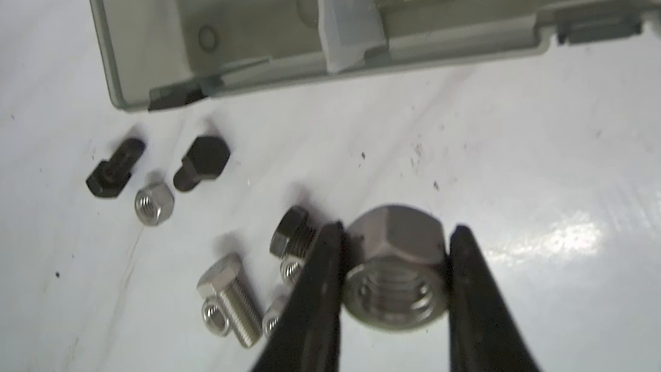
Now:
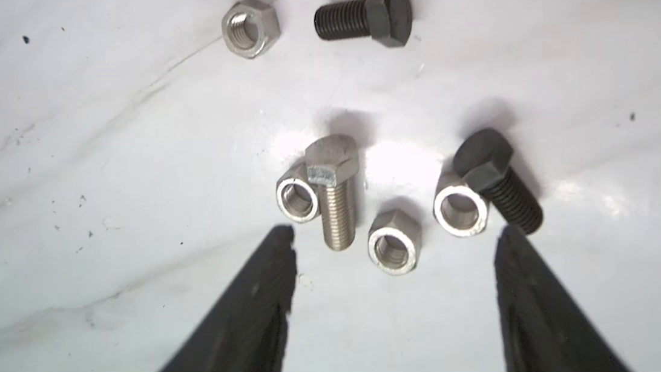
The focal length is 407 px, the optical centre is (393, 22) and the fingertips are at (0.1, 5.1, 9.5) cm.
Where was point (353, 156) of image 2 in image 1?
[232, 267]
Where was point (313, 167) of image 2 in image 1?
[205, 288]
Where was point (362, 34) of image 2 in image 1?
[198, 180]
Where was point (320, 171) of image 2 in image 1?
[209, 289]
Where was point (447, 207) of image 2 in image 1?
[290, 276]
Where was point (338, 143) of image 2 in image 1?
[222, 262]
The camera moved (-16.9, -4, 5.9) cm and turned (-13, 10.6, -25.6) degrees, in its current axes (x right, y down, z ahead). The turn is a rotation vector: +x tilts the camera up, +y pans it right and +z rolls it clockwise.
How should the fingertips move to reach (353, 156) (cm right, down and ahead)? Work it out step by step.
Same point in image 1: (232, 267)
Lens distortion: small
With the camera's turn undone = (232, 267) rotated by (13, -10.6, 25.6) degrees = (82, 68)
Shift in x = 82 - 353 = -271 px
Pixels from centre = 82 - 393 = -311 px
Depth = (focal length · move right - pixels from centre · move ahead) / shift = (407 · (-16.9) - (-311) · 5.9) / (-271) = (-6878.3 - (-1834.9)) / (-271) = -5043.4 / (-271) = 18.6 cm
Right of the camera ≈ -1.8 cm
Down from the camera ≈ 5.7 cm
From the fingertips = (right, down, depth) - fingertips = (-1.8, 5.7, 18.6) - (0.1, 5.1, 9.5) = (-1.9, 0.6, 9.1) cm
Between the fingers? no
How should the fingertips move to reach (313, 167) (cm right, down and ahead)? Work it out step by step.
Same point in image 1: (205, 288)
Lens distortion: small
With the camera's turn undone = (205, 288) rotated by (13, -10.6, 25.6) degrees = (45, 76)
Shift in x = 45 - 313 = -268 px
Pixels from centre = 45 - 393 = -348 px
Depth = (focal length · move right - pixels from centre · move ahead) / shift = (407 · (-16.9) - (-348) · 5.9) / (-268) = (-6878.3 - (-2053.2)) / (-268) = -4825.1 / (-268) = 18.0 cm
Right of the camera ≈ -3.5 cm
Down from the camera ≈ 6.0 cm
From the fingertips = (right, down, depth) - fingertips = (-3.5, 6.0, 18.0) - (0.1, 5.1, 9.5) = (-3.6, 0.9, 8.5) cm
Between the fingers? no
